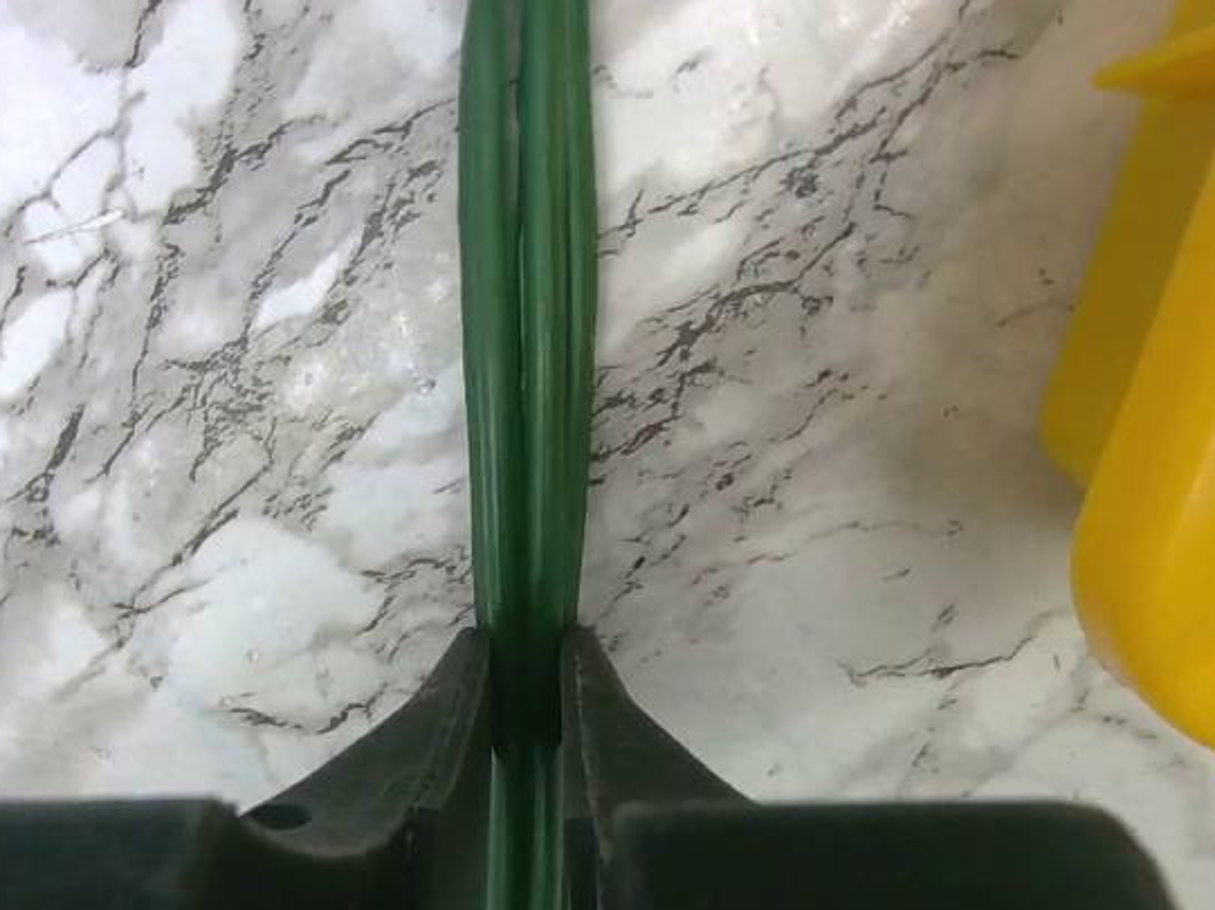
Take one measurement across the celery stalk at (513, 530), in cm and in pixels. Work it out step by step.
Actual span ≈ 1.8 cm
Opposite edges: (472, 530), (582, 530)
Span in pixels = 582 - 472 = 110 px
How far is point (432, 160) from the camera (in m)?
0.13
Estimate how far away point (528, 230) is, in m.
0.13
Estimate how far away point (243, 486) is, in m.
0.15
